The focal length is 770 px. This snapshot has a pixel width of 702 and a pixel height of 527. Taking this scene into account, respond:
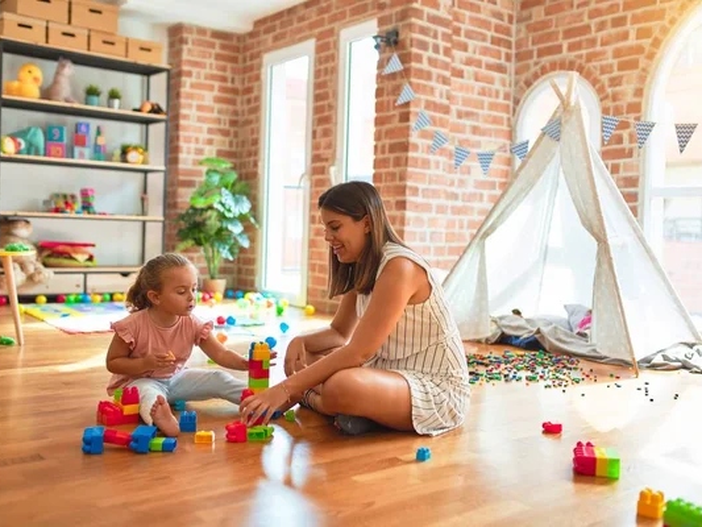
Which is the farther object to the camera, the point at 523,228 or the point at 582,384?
the point at 523,228

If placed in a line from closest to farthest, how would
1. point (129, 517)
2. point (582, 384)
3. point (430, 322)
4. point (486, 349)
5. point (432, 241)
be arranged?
point (129, 517) < point (430, 322) < point (582, 384) < point (486, 349) < point (432, 241)

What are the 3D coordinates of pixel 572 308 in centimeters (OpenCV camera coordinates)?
(124, 25, 431)

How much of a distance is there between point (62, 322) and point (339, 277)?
293 cm

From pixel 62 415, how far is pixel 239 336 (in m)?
1.90

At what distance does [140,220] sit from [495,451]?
485 centimetres

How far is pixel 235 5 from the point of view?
20.6 feet

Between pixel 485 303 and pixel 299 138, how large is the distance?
2.73 m

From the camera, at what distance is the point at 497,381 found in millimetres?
3292

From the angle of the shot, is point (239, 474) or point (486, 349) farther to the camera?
point (486, 349)

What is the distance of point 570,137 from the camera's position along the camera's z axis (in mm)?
3962

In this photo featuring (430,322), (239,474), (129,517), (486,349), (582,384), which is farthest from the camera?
(486,349)

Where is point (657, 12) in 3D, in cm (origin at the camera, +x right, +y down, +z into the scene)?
(184, -150, 460)

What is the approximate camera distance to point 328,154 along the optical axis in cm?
594

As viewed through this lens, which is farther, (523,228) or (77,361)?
(523,228)

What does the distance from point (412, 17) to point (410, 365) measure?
3.21 metres

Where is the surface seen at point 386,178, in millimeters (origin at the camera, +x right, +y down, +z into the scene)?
(237, -565, 5134)

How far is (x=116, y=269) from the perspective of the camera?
242 inches

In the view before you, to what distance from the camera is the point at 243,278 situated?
6.94 metres

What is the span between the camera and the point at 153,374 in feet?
8.45

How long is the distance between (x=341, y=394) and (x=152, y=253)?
15.9 ft

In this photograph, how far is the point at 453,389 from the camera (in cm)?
237

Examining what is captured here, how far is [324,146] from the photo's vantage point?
5.98 m
